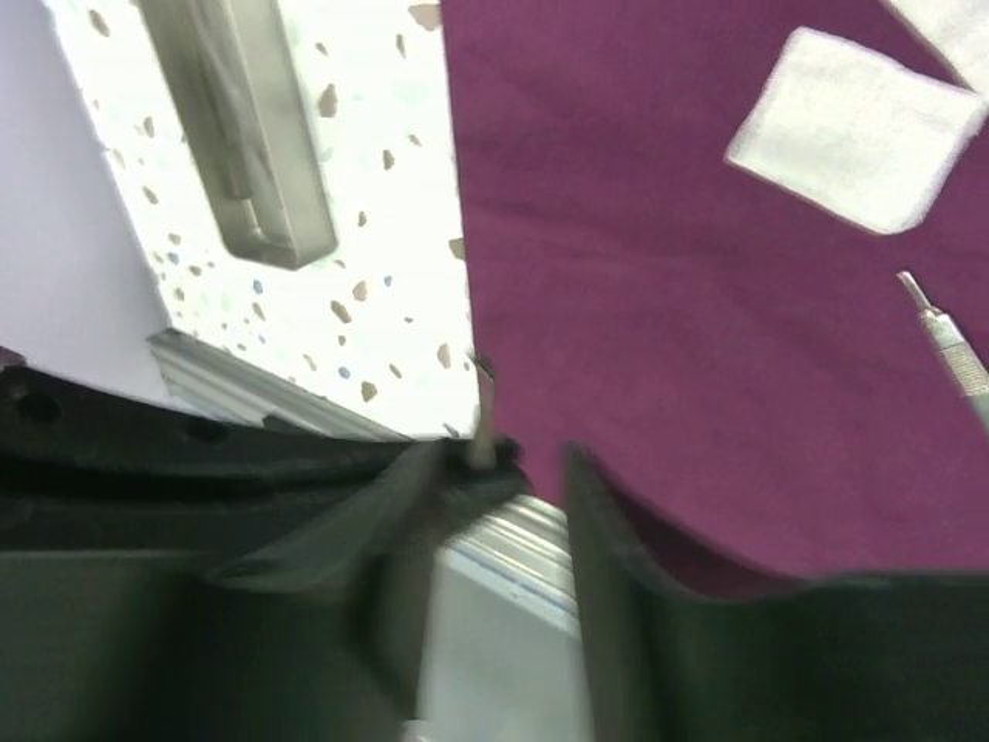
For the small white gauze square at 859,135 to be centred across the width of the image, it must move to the left.
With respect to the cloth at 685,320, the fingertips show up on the left side of the frame.
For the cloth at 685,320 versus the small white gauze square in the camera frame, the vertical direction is down.
